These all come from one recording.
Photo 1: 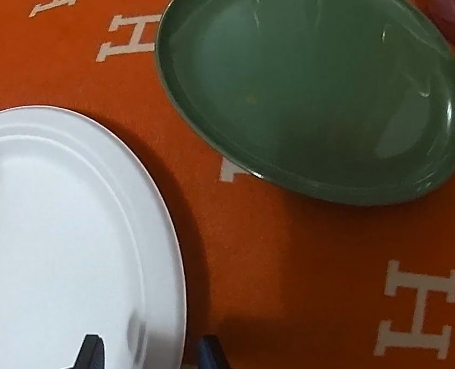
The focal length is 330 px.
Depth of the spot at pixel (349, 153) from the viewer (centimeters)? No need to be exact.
roughly 15 cm
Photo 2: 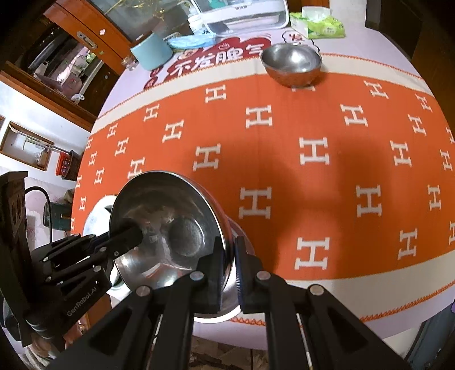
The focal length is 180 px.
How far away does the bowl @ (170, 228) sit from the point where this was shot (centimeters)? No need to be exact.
roughly 16 cm
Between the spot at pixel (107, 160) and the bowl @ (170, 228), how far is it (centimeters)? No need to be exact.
roughly 38 cm
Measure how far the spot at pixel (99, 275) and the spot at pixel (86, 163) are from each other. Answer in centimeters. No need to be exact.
roughly 56 cm
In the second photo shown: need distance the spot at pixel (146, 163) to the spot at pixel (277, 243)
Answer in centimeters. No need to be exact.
roughly 29 cm
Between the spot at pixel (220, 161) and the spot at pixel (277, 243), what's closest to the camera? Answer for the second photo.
the spot at pixel (277, 243)
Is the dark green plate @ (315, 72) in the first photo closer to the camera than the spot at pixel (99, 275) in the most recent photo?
no
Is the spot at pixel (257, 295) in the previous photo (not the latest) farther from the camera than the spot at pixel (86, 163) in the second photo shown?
no
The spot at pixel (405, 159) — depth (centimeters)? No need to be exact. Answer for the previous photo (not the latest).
roughly 15 cm
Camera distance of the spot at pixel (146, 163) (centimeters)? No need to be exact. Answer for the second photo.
roughly 33 cm
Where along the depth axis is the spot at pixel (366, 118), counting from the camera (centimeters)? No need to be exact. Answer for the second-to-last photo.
roughly 16 cm
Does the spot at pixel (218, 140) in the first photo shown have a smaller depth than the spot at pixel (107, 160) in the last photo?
yes
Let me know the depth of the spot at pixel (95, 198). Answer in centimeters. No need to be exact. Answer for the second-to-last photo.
roughly 15 cm
